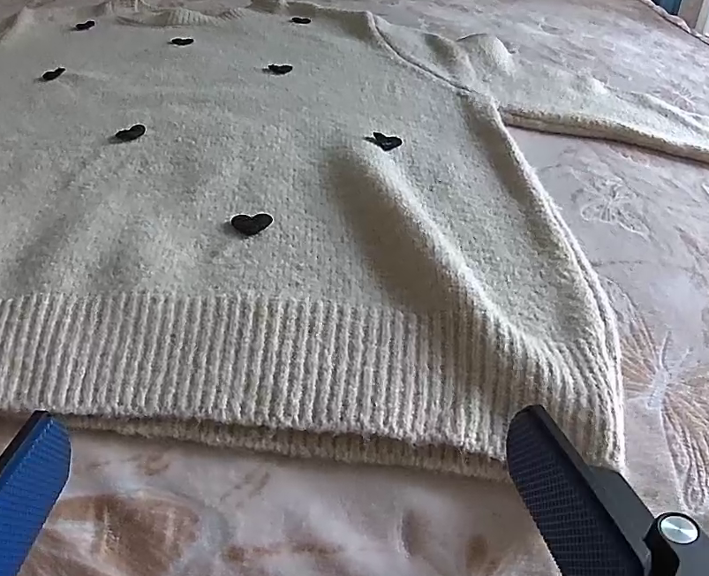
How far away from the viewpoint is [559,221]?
30.7 centimetres

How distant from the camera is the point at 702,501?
7.83 inches

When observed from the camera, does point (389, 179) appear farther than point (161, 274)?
Yes

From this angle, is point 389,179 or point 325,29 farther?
point 325,29

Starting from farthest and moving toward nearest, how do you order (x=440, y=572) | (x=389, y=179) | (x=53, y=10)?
(x=53, y=10) → (x=389, y=179) → (x=440, y=572)

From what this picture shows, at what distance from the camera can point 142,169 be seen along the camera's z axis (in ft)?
0.99

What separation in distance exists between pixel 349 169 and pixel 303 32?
0.27 m

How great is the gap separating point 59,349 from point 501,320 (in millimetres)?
185

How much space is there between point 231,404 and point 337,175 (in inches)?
6.57

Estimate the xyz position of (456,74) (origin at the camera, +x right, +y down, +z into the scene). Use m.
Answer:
(0.099, -0.196, 0.475)

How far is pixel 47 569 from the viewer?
0.14 m

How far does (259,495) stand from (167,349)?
69mm

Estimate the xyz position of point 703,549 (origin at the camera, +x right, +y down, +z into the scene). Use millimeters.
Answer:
(53, 39, 62)

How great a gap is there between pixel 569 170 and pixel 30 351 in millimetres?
362

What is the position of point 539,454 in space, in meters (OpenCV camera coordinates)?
(0.037, 0.033, 0.101)

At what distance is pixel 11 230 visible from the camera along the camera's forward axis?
9.67 inches

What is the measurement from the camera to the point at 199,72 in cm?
41.0

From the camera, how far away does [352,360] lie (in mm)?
217

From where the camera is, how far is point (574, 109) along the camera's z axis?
1.516 feet

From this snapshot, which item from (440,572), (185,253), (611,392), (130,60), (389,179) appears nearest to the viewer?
(440,572)

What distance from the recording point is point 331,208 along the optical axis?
29.2 centimetres

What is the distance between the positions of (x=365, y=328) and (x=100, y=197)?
165 millimetres

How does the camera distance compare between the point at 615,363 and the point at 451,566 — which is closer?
the point at 451,566
